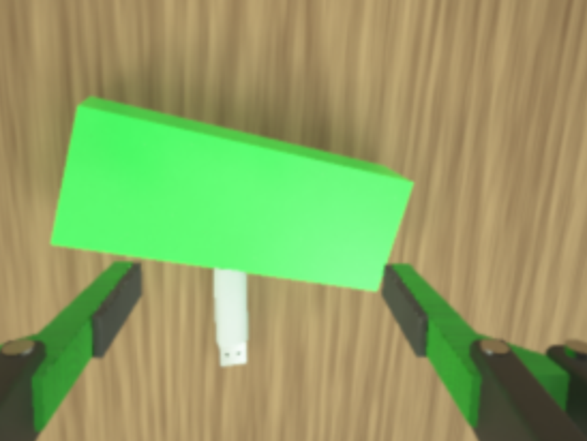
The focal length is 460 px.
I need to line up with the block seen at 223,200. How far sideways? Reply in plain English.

The horizontal offset in the image from the tool tip to the block seen at 223,200 is 0.6 inches left.

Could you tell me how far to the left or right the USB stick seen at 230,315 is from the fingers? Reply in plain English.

Taken left-right from the claw, the USB stick seen at 230,315 is located 0.6 inches left.

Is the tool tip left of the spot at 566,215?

Yes.

